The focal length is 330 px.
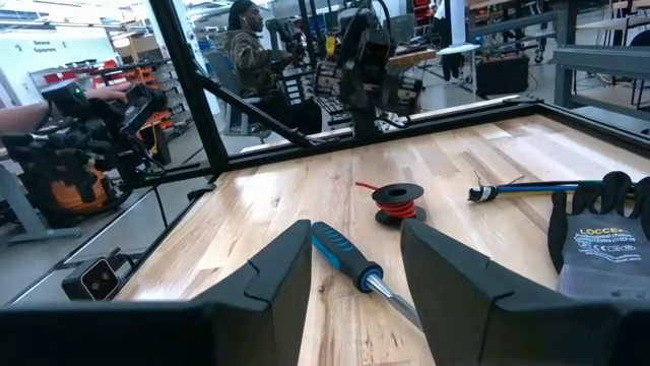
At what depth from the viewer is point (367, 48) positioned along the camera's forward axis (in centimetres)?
53.9

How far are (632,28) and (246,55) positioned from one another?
2183 mm

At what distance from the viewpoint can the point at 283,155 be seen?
77.1 centimetres

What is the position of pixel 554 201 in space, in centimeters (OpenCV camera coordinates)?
(27.0, 2.4, 38.0)

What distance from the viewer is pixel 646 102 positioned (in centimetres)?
147.1

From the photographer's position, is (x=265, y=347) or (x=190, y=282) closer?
(x=265, y=347)

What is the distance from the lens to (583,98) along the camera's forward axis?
1764mm

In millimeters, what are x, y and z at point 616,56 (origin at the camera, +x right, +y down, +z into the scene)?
(1273, -538, 1410)

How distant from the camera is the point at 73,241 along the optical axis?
2.61m

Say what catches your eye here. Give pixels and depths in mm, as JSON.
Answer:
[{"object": "table", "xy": [264, 224], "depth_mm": 513}, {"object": "coil", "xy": [398, 198], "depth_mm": 414}]

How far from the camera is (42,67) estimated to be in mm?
4018

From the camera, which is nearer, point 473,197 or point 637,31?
point 473,197

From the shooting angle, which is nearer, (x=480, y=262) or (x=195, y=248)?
(x=480, y=262)

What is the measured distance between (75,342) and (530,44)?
5426mm

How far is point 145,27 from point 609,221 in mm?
5713

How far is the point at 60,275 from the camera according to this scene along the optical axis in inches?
85.18

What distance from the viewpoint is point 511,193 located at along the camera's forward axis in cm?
43.7

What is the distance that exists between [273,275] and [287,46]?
2592 mm
